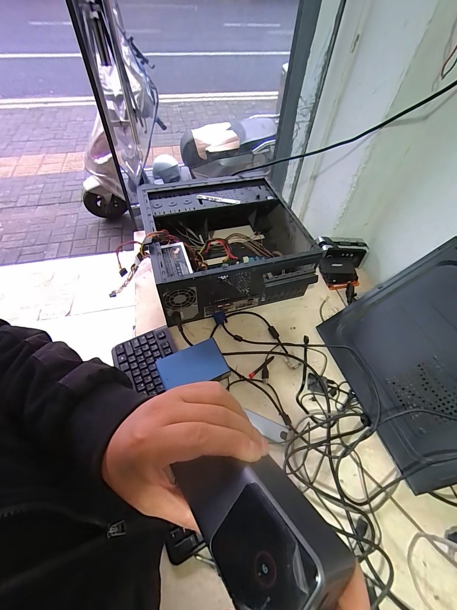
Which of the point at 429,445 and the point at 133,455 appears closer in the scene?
the point at 133,455

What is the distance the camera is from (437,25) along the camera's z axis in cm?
42.6

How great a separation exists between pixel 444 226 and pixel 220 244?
0.569 m

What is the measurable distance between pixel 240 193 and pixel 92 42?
823 mm

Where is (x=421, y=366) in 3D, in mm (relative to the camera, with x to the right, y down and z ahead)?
(387, 124, 526)

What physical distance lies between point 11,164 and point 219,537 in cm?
274.9

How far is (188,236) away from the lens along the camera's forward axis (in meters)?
0.838

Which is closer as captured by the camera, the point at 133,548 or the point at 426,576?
the point at 133,548

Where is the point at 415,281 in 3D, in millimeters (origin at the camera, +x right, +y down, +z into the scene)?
(412, -51, 577)

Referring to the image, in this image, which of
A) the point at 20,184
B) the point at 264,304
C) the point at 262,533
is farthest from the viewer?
the point at 20,184

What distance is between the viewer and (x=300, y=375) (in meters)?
0.632

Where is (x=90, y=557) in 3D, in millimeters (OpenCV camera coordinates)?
(-113, 205, 213)

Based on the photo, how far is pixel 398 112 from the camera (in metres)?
0.532

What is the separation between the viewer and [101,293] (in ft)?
5.529

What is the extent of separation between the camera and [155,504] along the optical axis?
0.187m

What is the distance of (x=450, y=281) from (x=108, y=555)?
68.4 cm

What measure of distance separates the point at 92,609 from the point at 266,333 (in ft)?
1.837

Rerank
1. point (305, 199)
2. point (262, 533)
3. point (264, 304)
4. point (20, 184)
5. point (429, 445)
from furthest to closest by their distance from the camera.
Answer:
1. point (20, 184)
2. point (305, 199)
3. point (264, 304)
4. point (429, 445)
5. point (262, 533)

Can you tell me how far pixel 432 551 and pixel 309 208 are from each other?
0.881 m

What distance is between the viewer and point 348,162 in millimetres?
678

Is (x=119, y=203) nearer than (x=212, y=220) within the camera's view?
No

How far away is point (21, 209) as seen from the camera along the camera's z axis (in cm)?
192.4

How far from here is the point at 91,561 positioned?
0.213 meters
